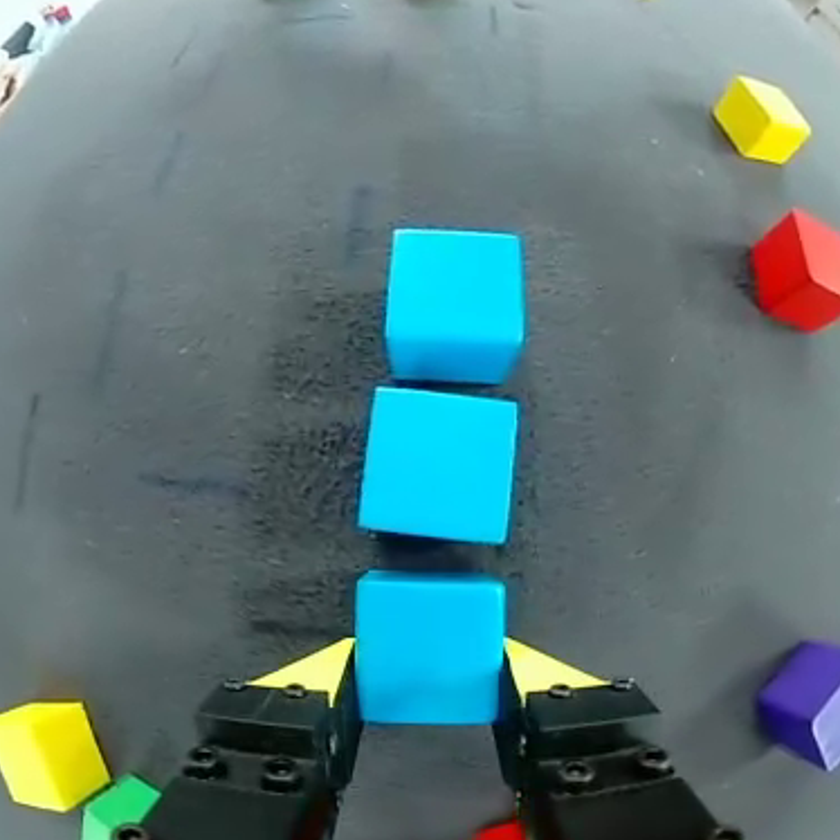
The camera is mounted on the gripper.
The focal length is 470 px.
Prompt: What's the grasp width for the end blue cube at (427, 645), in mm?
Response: 29 mm

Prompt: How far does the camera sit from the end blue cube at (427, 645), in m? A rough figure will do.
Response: 0.09 m

